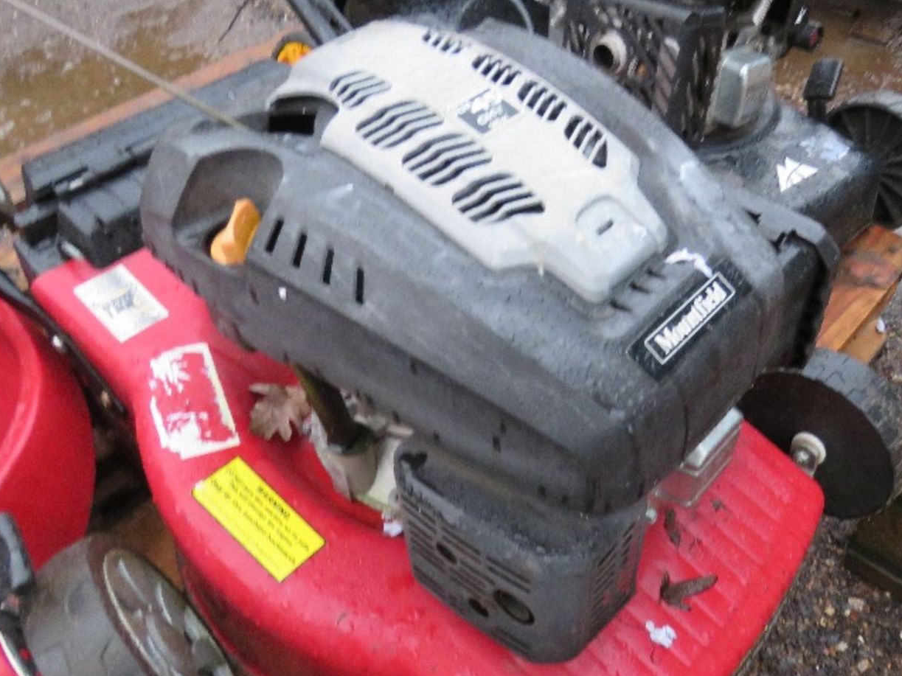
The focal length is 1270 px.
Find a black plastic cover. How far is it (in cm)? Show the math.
Pixel: (487, 324)
Opposite edges: (147, 228), (782, 358)
Size in pixels = √((782 - 147)² + (358 - 228)²) = 648 px
True size ≈ 33.6 cm
Distance = focal length × true size / size in pixels = 1270 × 33.6 / 648 = 65.9 cm
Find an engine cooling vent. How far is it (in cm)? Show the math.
Pixel: (483, 152)
Opposite edges: (313, 52), (661, 251)
Size in pixels = √((661 - 313)² + (251 - 52)²) = 401 px
True size ≈ 21.8 cm
Distance = focal length × true size / size in pixels = 1270 × 21.8 / 401 = 69.0 cm
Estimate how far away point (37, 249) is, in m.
0.993
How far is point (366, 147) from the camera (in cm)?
68.9
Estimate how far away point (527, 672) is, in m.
0.810
